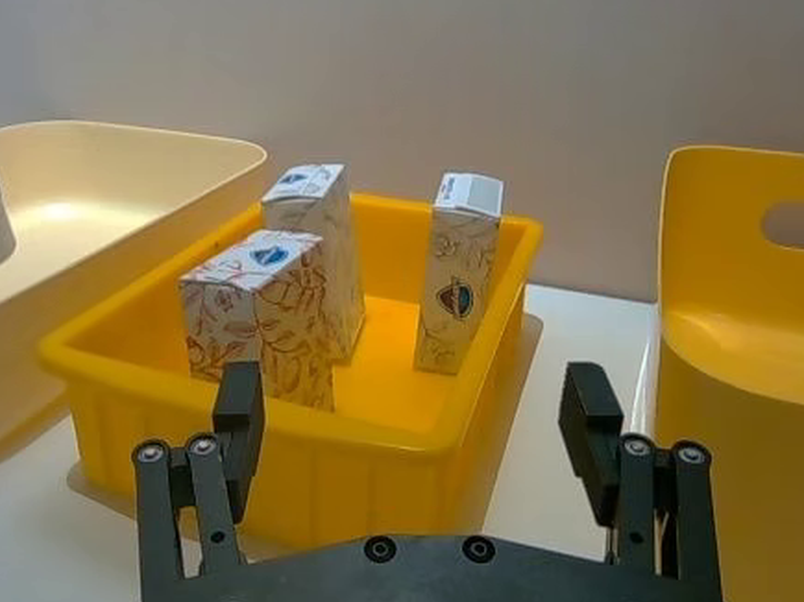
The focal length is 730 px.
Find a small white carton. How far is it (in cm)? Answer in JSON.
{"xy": [466, 211], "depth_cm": 37.0}
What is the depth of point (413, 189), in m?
0.545
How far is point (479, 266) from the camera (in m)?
0.377
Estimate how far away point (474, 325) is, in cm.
39.1
